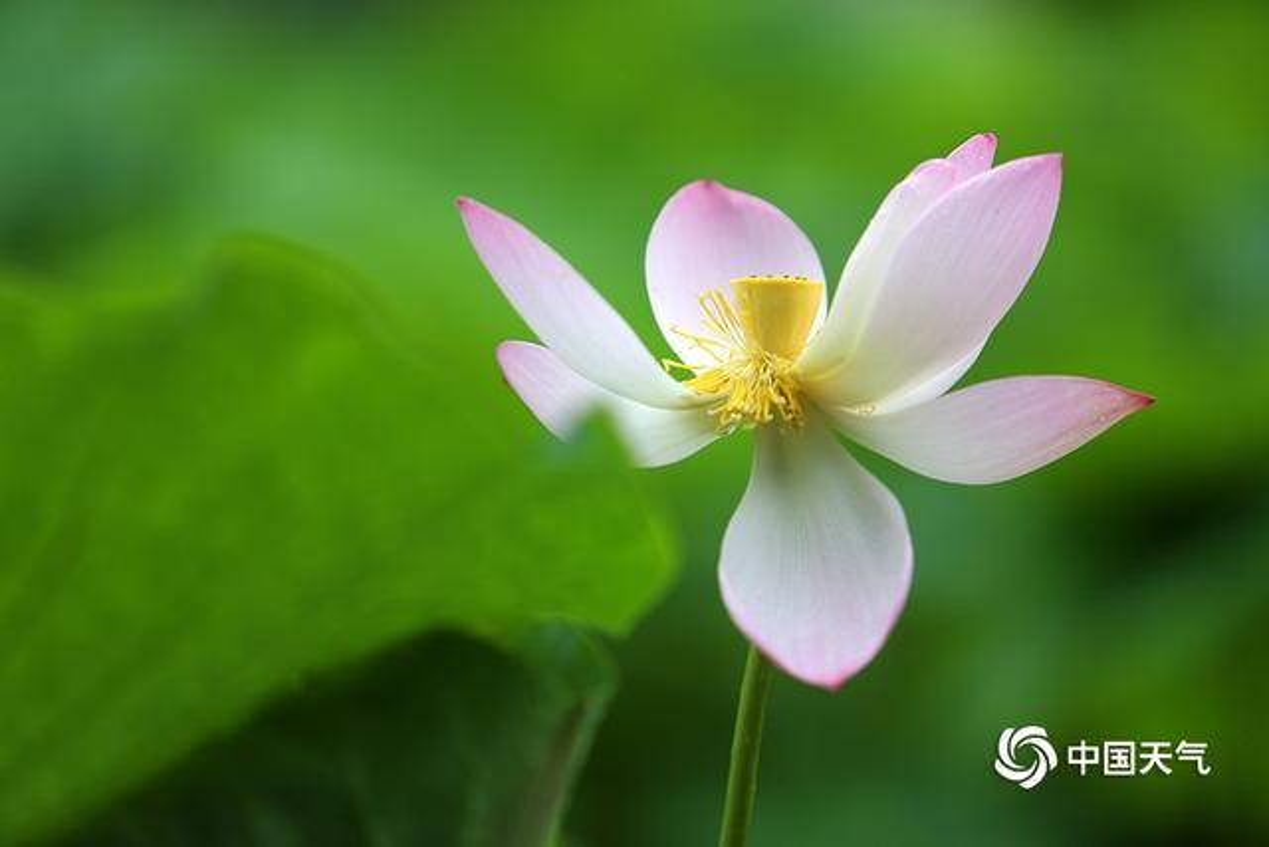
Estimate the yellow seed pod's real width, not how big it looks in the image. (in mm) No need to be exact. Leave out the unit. 28
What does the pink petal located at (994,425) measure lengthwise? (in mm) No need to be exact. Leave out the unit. 82
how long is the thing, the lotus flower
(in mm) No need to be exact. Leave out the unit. 179
